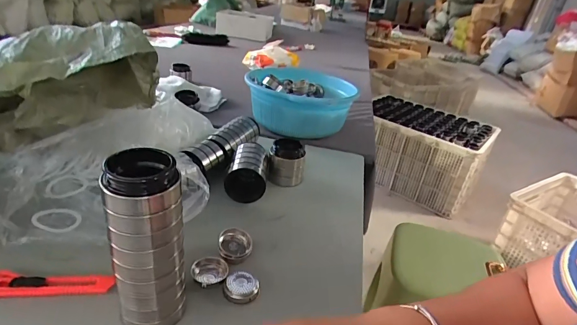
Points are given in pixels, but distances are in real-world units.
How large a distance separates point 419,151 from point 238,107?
1276mm

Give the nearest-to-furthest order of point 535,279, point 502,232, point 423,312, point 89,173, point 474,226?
point 423,312, point 535,279, point 89,173, point 502,232, point 474,226

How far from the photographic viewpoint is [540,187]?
4.921 feet

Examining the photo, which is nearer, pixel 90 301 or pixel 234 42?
pixel 90 301

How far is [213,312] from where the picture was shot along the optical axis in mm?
404

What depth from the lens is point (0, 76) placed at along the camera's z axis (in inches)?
15.75

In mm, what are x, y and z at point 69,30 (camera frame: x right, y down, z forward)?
(-323, -195, 525)

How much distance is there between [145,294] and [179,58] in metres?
1.659

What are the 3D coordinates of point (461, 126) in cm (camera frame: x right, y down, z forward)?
(97.6, -20.4, 201.6)

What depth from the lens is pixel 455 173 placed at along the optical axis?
184.5 cm

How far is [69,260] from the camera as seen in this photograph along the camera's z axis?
1.488 ft

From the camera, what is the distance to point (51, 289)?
0.404 meters

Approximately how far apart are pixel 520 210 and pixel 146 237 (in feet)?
4.714

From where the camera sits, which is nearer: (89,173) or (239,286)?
(239,286)

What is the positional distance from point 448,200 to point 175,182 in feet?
6.108

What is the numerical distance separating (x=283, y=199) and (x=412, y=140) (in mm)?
1499

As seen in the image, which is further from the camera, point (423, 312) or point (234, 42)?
point (234, 42)

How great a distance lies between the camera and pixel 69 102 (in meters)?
0.547

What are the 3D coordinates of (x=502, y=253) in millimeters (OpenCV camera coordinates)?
(854, 361, 1421)

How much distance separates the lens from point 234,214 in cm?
57.0

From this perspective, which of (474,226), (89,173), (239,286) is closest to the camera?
(239,286)

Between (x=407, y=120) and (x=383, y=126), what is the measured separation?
0.154m

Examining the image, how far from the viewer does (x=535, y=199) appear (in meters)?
1.581
